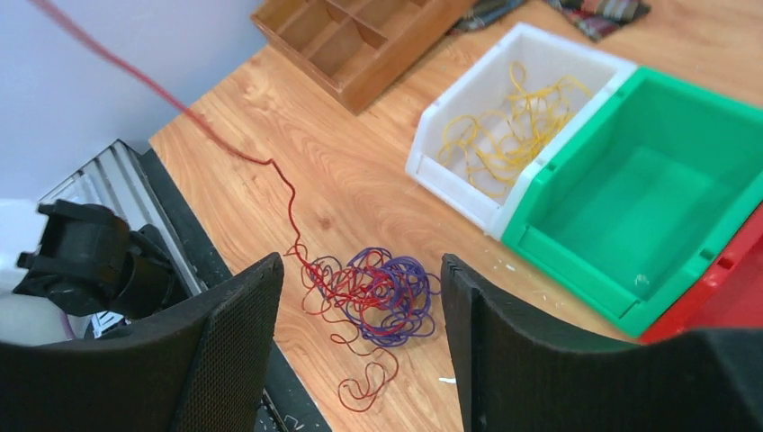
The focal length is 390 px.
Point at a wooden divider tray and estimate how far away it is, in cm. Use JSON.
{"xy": [354, 40], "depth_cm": 52.1}
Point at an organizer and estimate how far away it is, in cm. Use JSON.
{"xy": [644, 193], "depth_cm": 34.6}
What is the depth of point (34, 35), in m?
0.48
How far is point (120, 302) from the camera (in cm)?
37.9
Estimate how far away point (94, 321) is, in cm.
45.7
